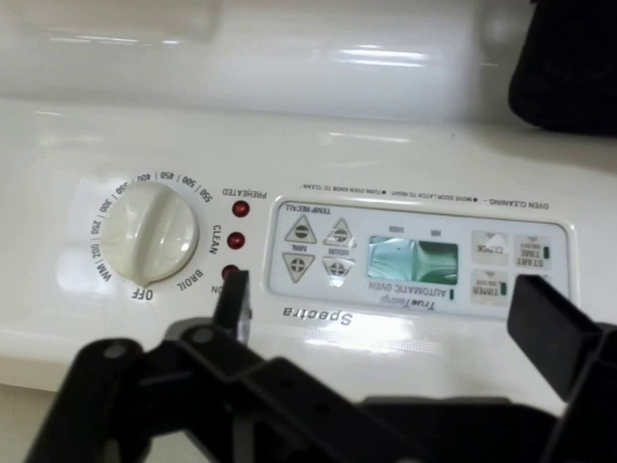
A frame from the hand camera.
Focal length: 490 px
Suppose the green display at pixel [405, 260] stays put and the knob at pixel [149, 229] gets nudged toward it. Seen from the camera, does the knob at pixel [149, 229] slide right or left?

Right.

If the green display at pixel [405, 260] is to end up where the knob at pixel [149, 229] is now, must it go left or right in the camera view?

Left.

